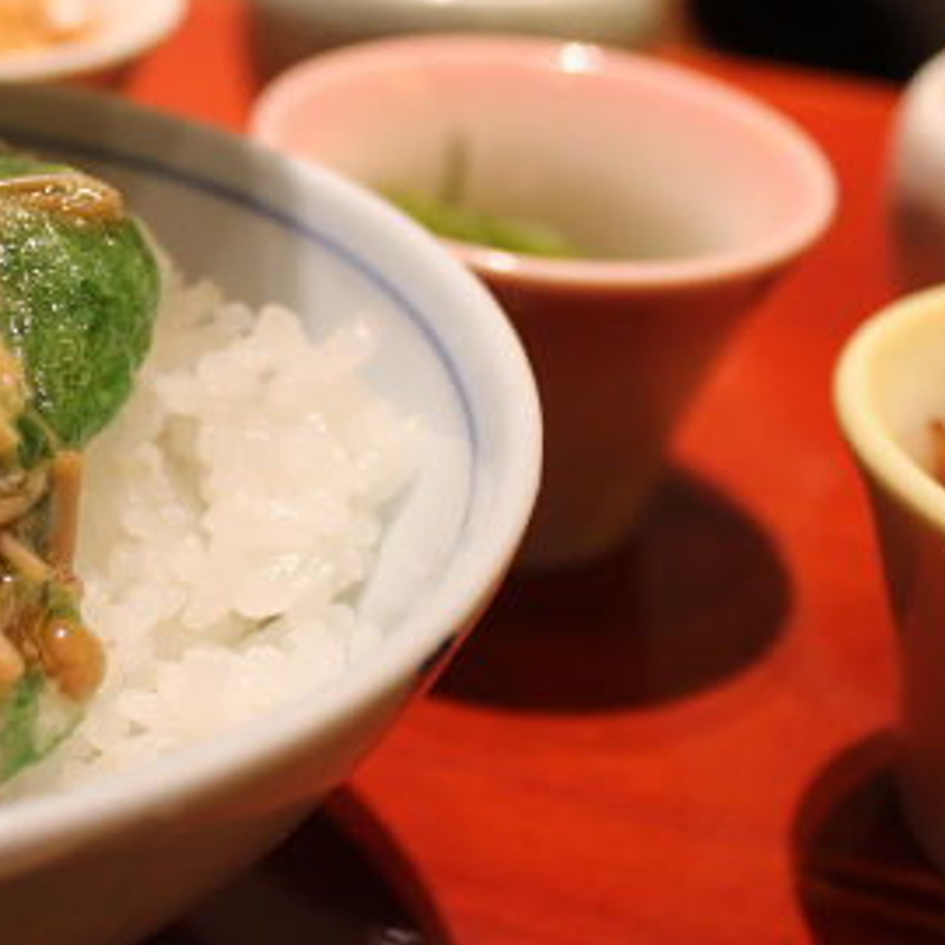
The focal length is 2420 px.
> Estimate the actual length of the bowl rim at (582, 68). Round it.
7cm end to end.
